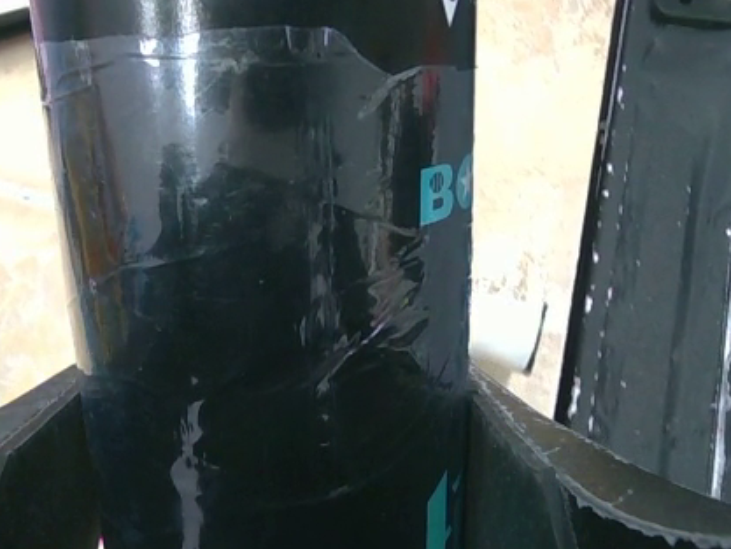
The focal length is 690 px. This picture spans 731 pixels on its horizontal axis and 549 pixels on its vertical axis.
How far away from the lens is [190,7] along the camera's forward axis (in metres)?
0.07

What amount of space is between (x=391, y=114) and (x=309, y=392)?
37mm

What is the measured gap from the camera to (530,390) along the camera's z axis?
0.32 meters

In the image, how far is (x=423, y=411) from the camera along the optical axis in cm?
10.0

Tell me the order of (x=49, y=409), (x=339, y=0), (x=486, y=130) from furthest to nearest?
(x=486, y=130) → (x=49, y=409) → (x=339, y=0)

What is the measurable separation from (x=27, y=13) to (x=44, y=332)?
0.18 m

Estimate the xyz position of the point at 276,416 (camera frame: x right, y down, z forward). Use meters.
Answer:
(-0.012, 0.018, 0.089)

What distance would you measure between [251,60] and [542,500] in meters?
0.06

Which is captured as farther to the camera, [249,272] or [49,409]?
[49,409]

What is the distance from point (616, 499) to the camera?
0.253ft

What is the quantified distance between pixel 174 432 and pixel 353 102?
0.161 ft

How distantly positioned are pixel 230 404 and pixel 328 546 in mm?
26

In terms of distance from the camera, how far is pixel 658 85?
35.7 cm

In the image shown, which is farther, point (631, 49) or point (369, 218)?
point (631, 49)

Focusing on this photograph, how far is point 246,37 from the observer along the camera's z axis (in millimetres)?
75

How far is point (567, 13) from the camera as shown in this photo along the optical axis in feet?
1.24

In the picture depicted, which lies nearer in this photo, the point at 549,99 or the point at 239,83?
the point at 239,83

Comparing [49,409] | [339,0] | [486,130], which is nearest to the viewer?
[339,0]

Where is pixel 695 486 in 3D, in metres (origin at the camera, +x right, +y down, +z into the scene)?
(0.138, 0.089, 0.298)

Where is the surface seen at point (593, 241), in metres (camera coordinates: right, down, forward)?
(0.110, -0.016, 0.339)

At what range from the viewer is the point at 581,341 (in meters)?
0.33

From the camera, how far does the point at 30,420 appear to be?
0.10m
